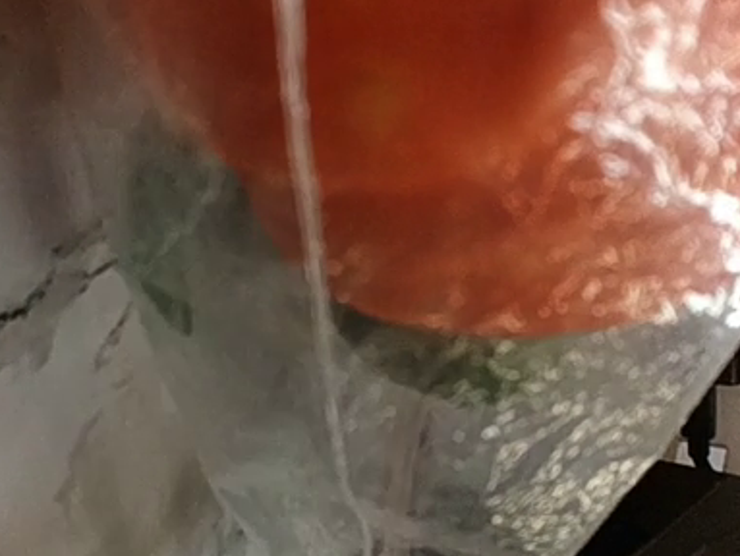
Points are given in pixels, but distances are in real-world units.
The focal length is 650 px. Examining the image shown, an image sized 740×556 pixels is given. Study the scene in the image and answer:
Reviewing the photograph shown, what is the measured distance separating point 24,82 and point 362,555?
7.2 cm

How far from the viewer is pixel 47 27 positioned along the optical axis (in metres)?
0.060

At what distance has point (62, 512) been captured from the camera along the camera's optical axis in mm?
73

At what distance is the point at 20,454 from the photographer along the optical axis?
65 mm

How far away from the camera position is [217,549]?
0.125 meters

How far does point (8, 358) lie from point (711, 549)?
0.124 metres

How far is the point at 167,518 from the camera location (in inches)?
4.03

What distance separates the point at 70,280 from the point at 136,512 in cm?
4.1

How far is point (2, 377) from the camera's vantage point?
0.061 meters

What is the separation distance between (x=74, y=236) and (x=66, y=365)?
0.016 m

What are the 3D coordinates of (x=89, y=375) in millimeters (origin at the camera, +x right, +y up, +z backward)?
(-36, -12, -78)

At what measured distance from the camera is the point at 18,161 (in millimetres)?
60

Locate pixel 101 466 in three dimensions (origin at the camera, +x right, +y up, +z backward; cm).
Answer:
(-3.7, -2.5, -8.2)

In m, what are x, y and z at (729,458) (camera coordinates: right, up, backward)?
(0.105, -0.050, -0.165)

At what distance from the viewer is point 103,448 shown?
0.082m

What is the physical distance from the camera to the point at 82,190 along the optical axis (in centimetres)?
7.1
